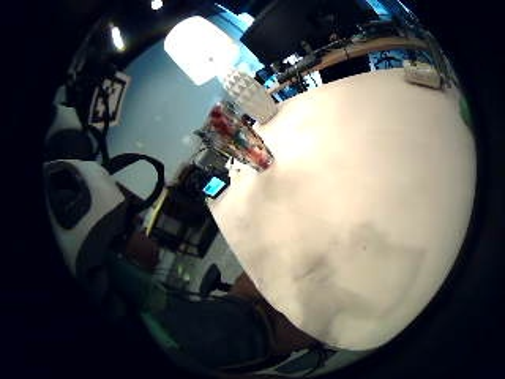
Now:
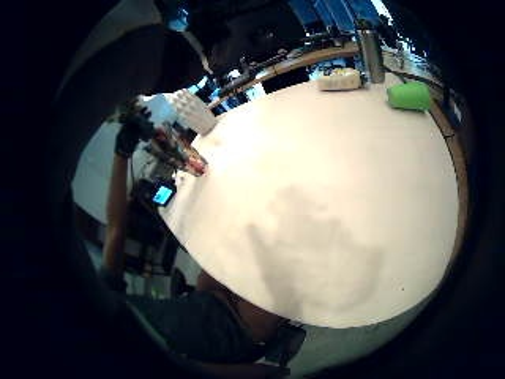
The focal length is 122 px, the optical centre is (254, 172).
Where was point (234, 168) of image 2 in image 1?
[316, 167]
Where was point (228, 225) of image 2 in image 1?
[308, 247]
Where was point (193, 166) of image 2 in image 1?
[255, 158]
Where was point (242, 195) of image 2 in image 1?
[333, 208]
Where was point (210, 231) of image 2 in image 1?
[278, 249]
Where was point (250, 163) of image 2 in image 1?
[341, 163]
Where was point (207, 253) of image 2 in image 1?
[269, 276]
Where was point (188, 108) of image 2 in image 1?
[247, 92]
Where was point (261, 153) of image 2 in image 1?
[356, 152]
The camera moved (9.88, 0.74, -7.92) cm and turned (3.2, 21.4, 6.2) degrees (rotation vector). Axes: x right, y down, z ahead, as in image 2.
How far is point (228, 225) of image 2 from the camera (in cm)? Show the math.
Same point in image 1: (308, 247)
Lens distortion: too large to triangulate
Depth ≈ 27.1 cm
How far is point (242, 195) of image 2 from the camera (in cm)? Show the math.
Same point in image 1: (333, 208)
Lens distortion: too large to triangulate
Depth ≈ 29.9 cm
